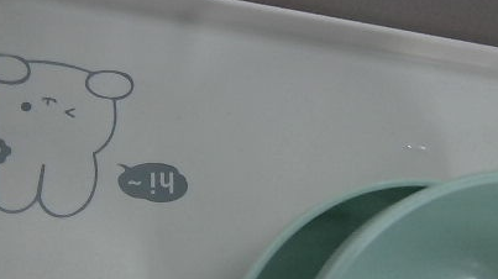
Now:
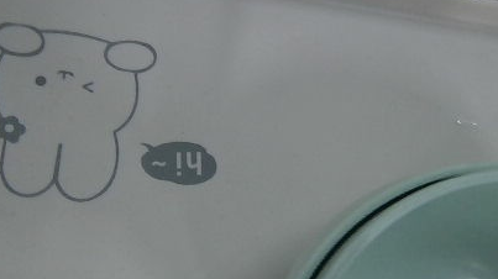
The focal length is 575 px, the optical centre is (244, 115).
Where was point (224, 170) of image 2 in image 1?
[194, 189]
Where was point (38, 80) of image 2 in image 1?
[24, 106]
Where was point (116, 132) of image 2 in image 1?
[96, 154]
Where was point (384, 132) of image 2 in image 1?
[341, 156]
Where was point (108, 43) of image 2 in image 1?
[89, 73]
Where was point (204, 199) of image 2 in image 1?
[175, 216]
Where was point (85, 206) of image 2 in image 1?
[66, 222]
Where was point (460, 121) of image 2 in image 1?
[409, 146]
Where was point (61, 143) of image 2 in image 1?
[44, 164]
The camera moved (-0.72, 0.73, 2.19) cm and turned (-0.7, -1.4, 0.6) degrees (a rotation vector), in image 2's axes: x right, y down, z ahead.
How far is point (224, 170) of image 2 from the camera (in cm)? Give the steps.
In image 1: (194, 189)
Lens distortion: small
Corrected for the turn = (194, 189) rotated by (0.7, 1.4, -0.6) degrees = (209, 182)
Shift in x = 209 - 224 = -15 px
Pixels from centre = 209 - 244 = -35 px
Depth = (focal length * move right - pixels from centre * move ahead) / shift = (575 * (-0.72) - (-35) * 2.19) / (-15) = (-414 - (-76.65)) / (-15) = -337.35 / (-15) = 22.5 cm
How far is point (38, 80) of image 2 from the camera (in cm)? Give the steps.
In image 1: (24, 106)
Lens distortion: small
Corrected for the turn = (24, 106) rotated by (0.7, 1.4, -0.6) degrees = (40, 101)
Shift in y = 101 - 80 = 21 px
Pixels from centre = 101 - 115 = -14 px
Depth = (focal length * move down - pixels from centre * move ahead) / shift = (575 * 0.73 - (-14) * 2.19) / 21 = (419.75 - (-30.66)) / 21 = 450.41 / 21 = 21.4 cm
